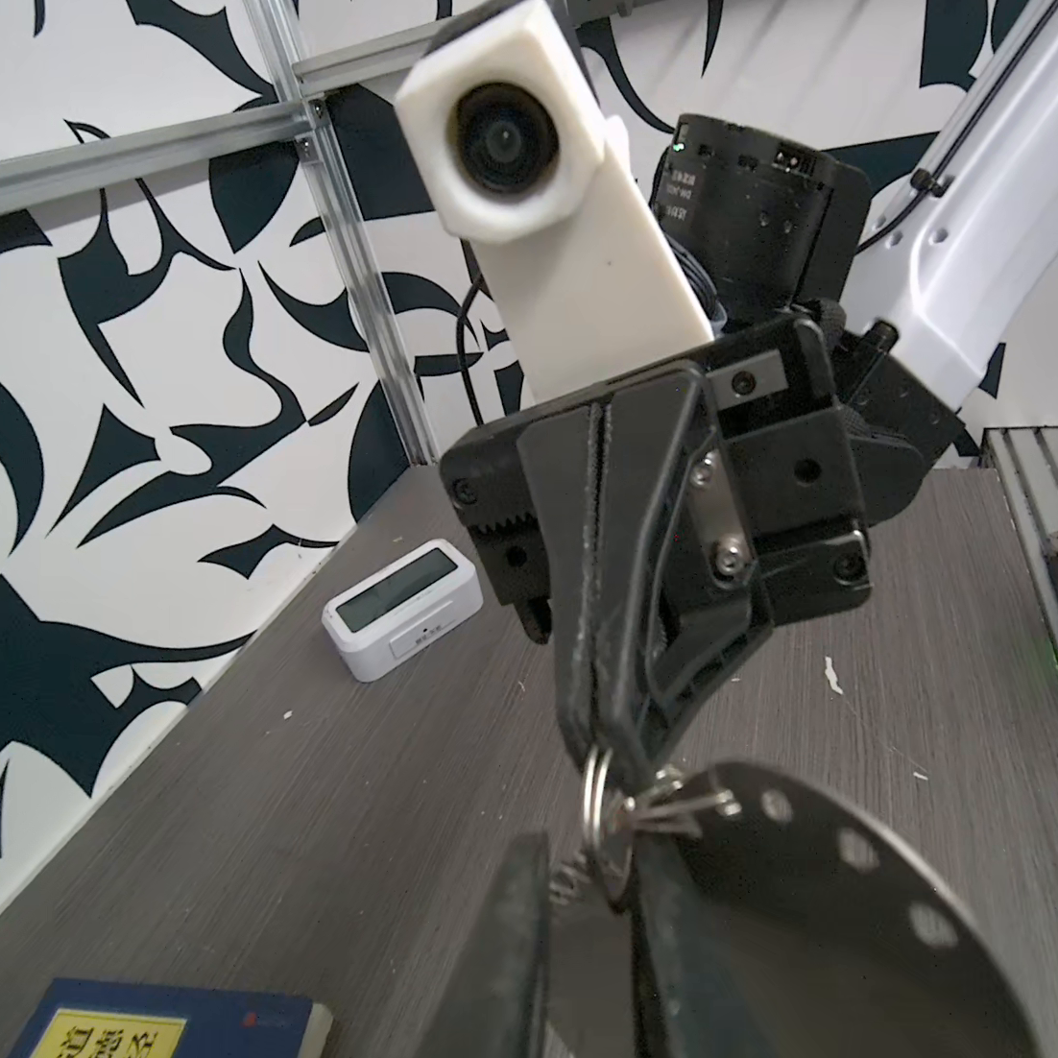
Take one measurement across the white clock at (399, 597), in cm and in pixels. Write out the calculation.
True size ≈ 8.4 cm
Edges: (382, 568), (428, 645)
Size in pixels = sqrt((428 - 382)^2 + (645 - 568)^2) = 90 px
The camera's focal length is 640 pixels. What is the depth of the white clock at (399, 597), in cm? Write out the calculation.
Depth = focal length * true size / size in pixels = 640 * 8.4 / 90 = 59.7 cm
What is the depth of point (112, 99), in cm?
55.6
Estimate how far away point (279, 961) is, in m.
0.397
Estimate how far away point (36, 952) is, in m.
0.432
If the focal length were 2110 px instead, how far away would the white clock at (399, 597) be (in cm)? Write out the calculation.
Depth = focal length * true size / size in pixels = 2110 * 8.4 / 90 = 196.9 cm
